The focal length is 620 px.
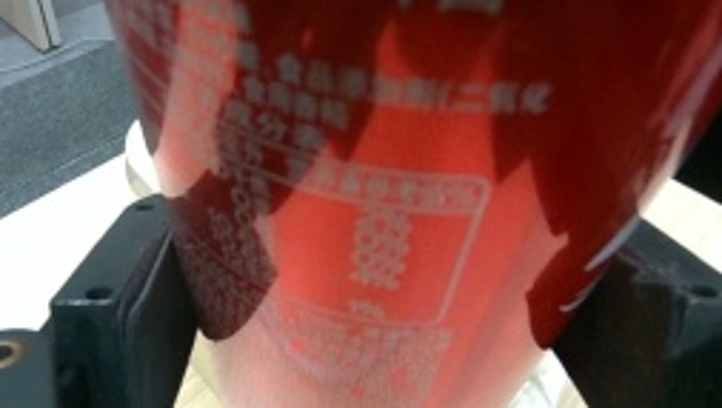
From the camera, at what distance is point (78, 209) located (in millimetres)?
404

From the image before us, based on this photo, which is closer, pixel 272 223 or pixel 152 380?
pixel 272 223

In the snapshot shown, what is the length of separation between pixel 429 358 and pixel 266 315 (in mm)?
18

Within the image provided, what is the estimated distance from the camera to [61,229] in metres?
0.391

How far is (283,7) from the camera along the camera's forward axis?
0.127 feet

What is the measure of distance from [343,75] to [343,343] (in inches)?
1.29

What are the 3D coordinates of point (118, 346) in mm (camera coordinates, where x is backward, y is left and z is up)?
(-68, 27, -16)

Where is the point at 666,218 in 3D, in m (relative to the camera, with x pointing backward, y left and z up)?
(-0.457, -0.218, -0.010)

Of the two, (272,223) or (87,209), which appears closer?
(272,223)

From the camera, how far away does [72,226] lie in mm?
393

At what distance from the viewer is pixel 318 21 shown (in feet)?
0.128

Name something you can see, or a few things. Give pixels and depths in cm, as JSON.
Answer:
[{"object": "red can", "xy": [389, 135], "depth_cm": 4.4}]

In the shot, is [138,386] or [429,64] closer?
[429,64]

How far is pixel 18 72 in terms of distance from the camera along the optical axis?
1493mm

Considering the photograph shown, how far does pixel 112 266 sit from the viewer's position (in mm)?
75

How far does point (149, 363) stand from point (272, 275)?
0.026 m

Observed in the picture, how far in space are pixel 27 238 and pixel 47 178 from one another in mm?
993

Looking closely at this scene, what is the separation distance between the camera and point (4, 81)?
57.66 inches
